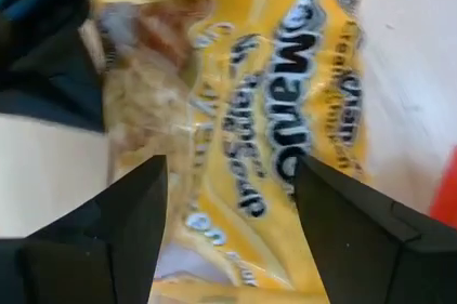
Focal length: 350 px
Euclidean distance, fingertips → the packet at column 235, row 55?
4.0 cm
